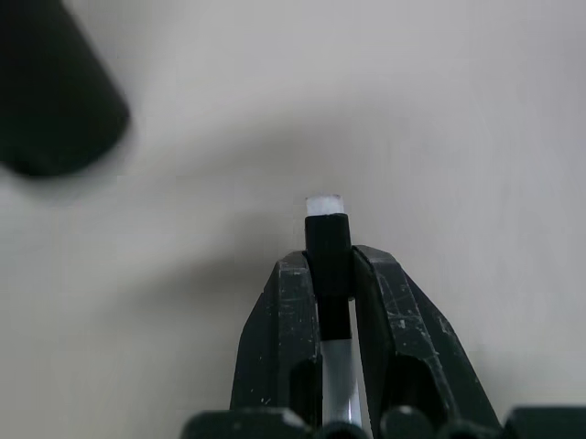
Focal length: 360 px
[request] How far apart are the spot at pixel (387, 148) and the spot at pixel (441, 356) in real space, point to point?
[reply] Going straight from the spot at pixel (387, 148) to the spot at pixel (441, 356) covers 4.3 in.
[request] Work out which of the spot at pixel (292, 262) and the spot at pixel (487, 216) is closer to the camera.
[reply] In the comparison between the spot at pixel (292, 262) and the spot at pixel (487, 216), the closer to the camera is the spot at pixel (292, 262).
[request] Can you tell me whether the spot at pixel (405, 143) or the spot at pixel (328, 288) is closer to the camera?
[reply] Comparing the spot at pixel (405, 143) with the spot at pixel (328, 288), the nearer to the camera is the spot at pixel (328, 288).
